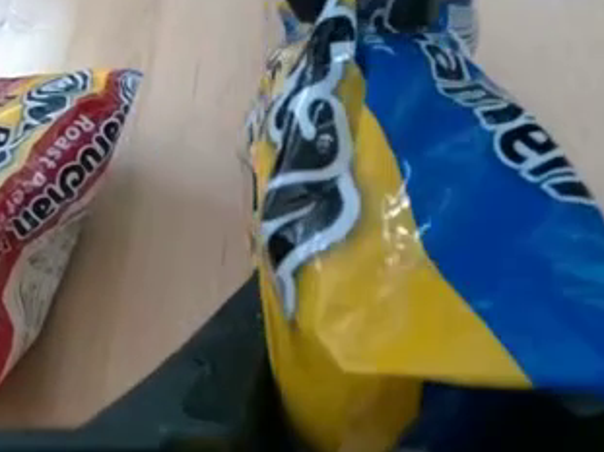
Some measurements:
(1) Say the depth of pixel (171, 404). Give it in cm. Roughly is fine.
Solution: 6
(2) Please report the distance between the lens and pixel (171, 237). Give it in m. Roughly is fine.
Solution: 0.21
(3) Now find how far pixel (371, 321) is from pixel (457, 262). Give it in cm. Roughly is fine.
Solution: 1
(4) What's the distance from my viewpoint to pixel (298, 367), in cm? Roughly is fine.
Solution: 7
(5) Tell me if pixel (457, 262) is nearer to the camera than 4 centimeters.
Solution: No.
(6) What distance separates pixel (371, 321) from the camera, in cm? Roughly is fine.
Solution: 6
